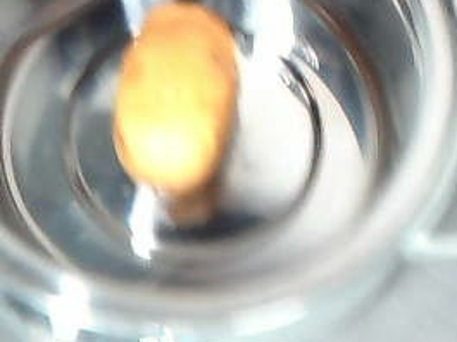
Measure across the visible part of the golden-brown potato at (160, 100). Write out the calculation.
True span ≈ 5.7 cm
Edges: (112, 100), (237, 100)
Apparent span = 237 - 112 = 125 px
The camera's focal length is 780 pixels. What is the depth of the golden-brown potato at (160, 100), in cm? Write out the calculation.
Distance from the camera = focal length × true span / apparent span = 780 × 5.7 / 125 = 35.6 cm
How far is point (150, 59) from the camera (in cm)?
35.4
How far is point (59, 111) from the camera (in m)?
0.407
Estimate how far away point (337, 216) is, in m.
0.421
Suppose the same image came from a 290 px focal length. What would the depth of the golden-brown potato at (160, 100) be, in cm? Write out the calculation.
Distance from the camera = focal length × true span / apparent span = 290 × 5.7 / 125 = 13.2 cm
